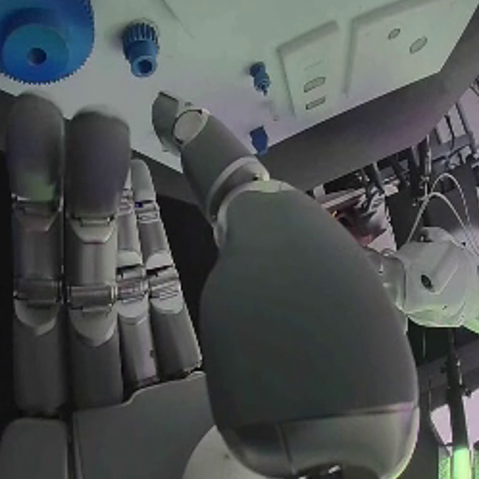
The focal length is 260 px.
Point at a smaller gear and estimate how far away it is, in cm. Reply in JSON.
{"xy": [141, 45], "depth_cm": 13.3}
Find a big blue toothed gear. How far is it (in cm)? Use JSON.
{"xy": [37, 22], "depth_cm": 9.0}
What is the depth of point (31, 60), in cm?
10.6
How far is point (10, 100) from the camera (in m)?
0.149
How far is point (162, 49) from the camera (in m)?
0.157
